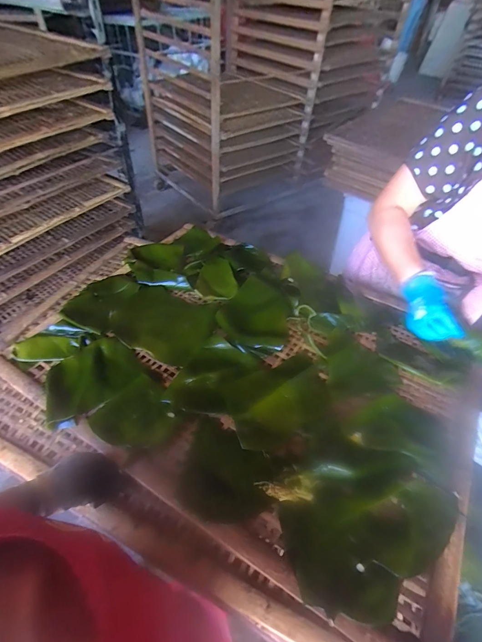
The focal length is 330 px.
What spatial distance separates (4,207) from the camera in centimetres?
100.5

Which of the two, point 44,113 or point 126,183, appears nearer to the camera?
point 44,113

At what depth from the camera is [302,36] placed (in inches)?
81.57

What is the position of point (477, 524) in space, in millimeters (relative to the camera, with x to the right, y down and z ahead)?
(771, 676, 1028)

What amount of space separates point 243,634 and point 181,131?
2853 millimetres

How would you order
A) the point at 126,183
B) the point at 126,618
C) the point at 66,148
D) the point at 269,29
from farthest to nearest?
the point at 269,29 → the point at 126,183 → the point at 66,148 → the point at 126,618

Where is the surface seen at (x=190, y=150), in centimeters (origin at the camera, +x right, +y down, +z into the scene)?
(-37.6, -122.2, 252.3)

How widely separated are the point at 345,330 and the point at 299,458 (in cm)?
37.4

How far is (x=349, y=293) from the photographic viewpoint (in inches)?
36.12

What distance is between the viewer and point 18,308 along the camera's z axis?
47.98 inches

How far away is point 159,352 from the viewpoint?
75.0cm

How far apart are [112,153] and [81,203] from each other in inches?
9.44

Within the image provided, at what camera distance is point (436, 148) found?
709 millimetres

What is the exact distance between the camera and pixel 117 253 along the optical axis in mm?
1094

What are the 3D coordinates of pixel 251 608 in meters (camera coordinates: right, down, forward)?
(0.017, 0.442, 0.453)

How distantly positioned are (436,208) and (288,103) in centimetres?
180.4

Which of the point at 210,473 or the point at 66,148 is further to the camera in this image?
the point at 66,148

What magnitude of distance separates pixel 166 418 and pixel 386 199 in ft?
2.178

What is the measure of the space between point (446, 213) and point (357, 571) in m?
0.737

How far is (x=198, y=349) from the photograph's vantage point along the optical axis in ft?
2.406

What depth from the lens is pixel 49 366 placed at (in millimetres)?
717

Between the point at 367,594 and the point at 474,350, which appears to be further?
the point at 474,350

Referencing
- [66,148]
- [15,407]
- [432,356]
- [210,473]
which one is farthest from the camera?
[66,148]
